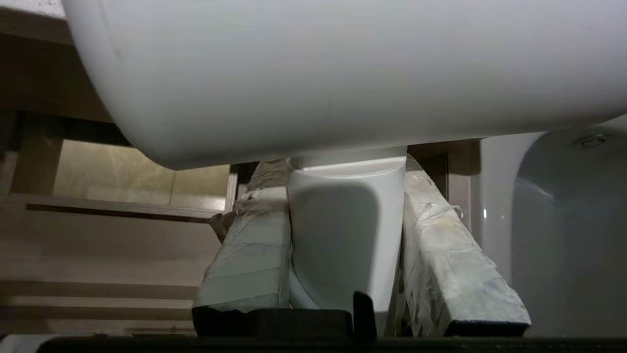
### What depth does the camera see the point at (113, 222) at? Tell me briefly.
Estimated at 60.4 centimeters.

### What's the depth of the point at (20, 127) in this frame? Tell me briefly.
That's 60.2 centimeters.

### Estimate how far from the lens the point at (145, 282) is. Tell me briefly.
The depth is 61.4 centimeters.

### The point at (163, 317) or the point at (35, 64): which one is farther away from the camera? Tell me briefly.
The point at (163, 317), by depth.

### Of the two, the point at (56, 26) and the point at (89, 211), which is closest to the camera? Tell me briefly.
It's the point at (56, 26).

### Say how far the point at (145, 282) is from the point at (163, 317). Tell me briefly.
The distance is about 8.0 centimeters.

